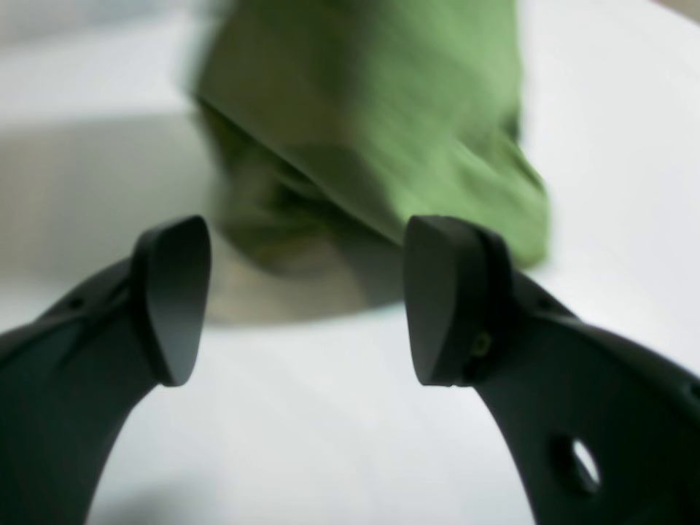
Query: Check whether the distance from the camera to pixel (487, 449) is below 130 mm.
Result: no
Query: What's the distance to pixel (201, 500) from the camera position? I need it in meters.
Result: Close to 0.161 m.
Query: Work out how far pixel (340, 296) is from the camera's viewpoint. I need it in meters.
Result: 0.225 m.
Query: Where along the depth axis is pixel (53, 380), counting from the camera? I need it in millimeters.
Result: The depth is 61 mm.
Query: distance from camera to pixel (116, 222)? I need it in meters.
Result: I'd say 0.254 m.
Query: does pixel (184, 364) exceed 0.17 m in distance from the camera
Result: no
